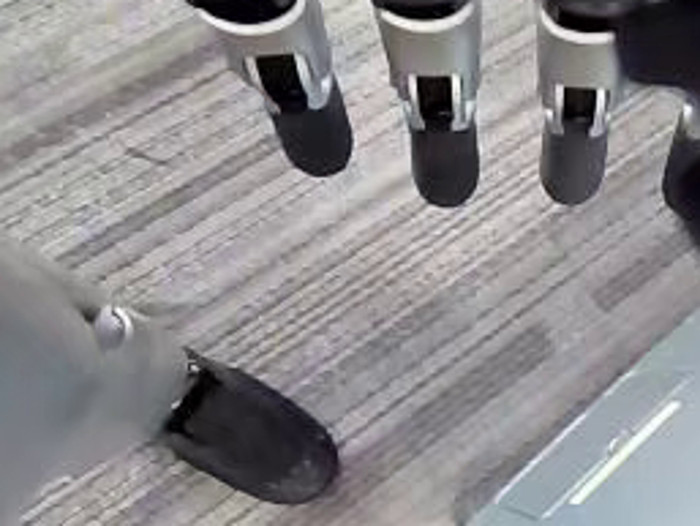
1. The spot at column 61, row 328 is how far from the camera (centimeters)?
Estimated at 24.0 centimeters.
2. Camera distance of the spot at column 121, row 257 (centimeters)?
The depth is 59.3 centimeters.
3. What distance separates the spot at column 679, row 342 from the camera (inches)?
Depth: 22.5 inches.
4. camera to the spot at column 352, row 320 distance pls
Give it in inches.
Approximately 23.7 inches.
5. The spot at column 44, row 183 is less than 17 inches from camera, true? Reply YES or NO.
NO
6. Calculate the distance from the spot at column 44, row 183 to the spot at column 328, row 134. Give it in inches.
Looks like 18.0 inches.
